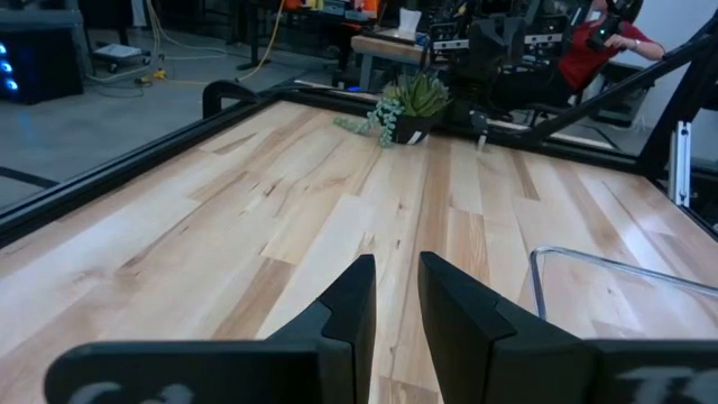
[request] Camera-to-spot at pixel x=219, y=29 range? Report lengths in metres.
[reply] From the viewpoint of this photo, the spot at pixel x=219, y=29 is 4.75 m away.
[request] does the spot at pixel x=638, y=156 sit closer to the lens than the spot at pixel x=256, y=39 does
Answer yes or no.
[reply] Yes.
[request] how far is the spot at pixel x=60, y=79 from the spot at pixel x=256, y=39 in real life
Report lengths in metres.
[reply] The estimated distance from the spot at pixel x=60, y=79 to the spot at pixel x=256, y=39 is 2.25 m.
[request] Please give distance of the spot at pixel x=638, y=156 from the spot at pixel x=46, y=44. Report lengths in metres.
[reply] The distance separating the spot at pixel x=638, y=156 and the spot at pixel x=46, y=44 is roughly 3.77 m.
[request] The spot at pixel x=546, y=290 vs the spot at pixel x=46, y=44: is the first one nearer the camera? Answer yes or no.
[reply] Yes.
